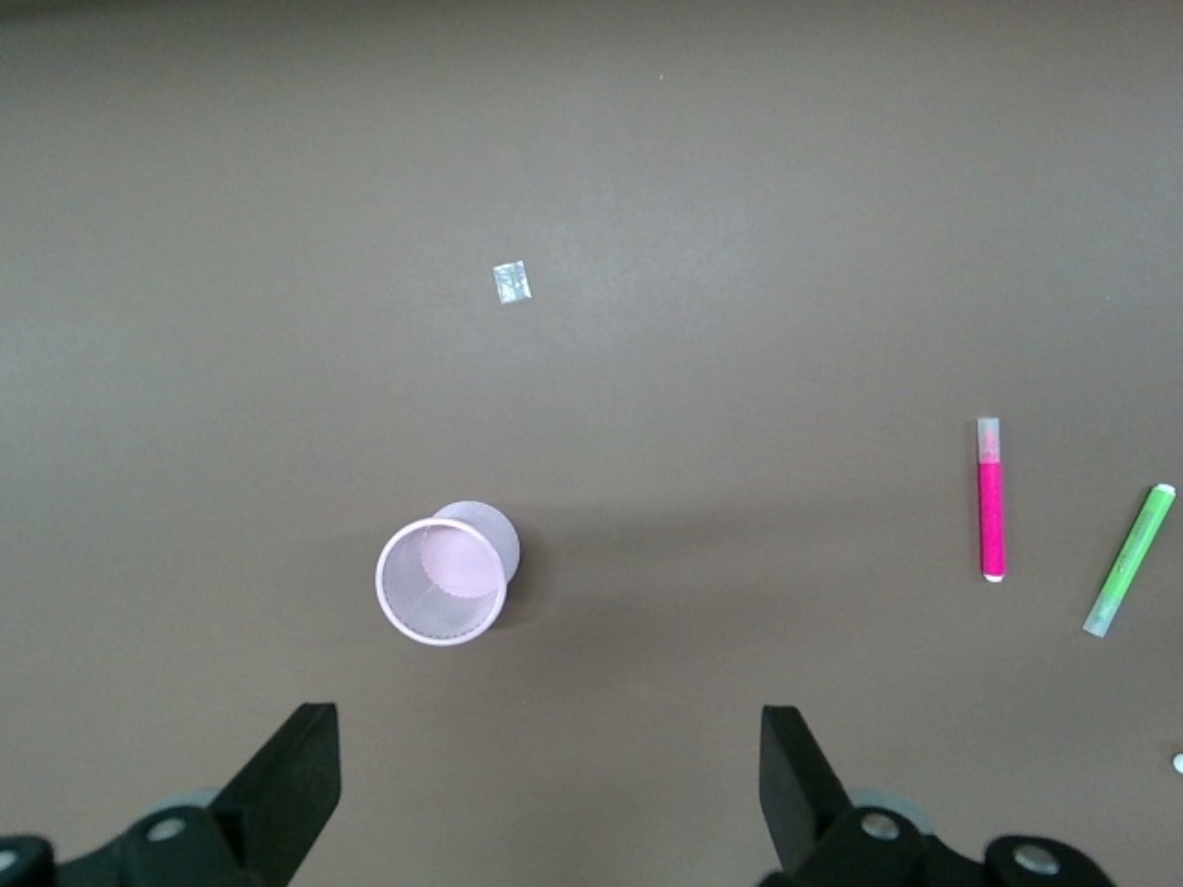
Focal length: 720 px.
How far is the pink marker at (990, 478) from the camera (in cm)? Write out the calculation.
Actual size ≈ 13.0 cm
Opposite edges: (988, 418), (994, 580)
Size in pixels = √((994 − 988)² + (580 − 418)²) = 162 px
Distance = focal length × actual size / size in pixels = 720 × 13.0 / 162 = 57.8 cm
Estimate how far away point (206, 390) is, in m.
0.58
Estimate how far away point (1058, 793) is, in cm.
59.0
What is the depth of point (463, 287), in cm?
56.7
